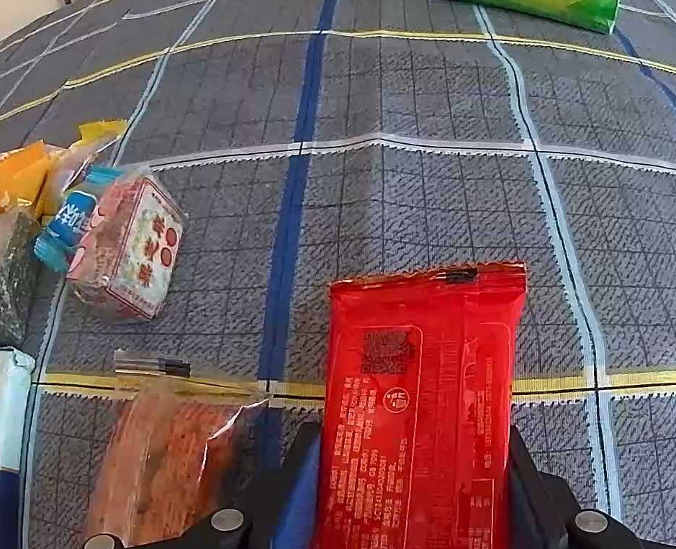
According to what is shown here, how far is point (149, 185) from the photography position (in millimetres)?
152

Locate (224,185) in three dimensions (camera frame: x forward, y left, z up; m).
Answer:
(0.186, 0.050, 0.039)

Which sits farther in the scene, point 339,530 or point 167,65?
point 167,65

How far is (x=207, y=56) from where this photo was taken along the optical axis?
0.253 metres

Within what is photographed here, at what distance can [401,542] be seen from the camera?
86 millimetres

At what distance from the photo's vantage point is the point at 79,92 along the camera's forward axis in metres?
0.265

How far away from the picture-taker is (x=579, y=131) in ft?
0.601

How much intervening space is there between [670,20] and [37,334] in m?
0.502

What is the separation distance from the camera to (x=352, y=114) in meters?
0.200

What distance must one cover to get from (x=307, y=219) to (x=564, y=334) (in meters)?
0.102

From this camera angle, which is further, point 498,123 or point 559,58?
point 559,58

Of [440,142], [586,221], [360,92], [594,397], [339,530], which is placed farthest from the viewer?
[360,92]

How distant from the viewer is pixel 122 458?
111mm

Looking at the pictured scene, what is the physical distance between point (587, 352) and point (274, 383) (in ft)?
0.337

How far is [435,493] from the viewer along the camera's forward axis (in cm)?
9.1

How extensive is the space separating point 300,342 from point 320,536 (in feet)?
0.211

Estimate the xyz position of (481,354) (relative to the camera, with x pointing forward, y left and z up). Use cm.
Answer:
(10.9, -3.7, -2.1)

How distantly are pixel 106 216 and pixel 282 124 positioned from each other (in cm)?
9.5

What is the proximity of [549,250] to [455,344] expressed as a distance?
0.065m

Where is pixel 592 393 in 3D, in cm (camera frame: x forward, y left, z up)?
(12.0, -8.0, -3.7)

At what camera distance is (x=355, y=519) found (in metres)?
0.093

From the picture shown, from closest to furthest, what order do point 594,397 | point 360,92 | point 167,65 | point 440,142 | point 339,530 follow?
point 339,530 < point 594,397 < point 440,142 < point 360,92 < point 167,65

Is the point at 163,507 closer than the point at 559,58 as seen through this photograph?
Yes
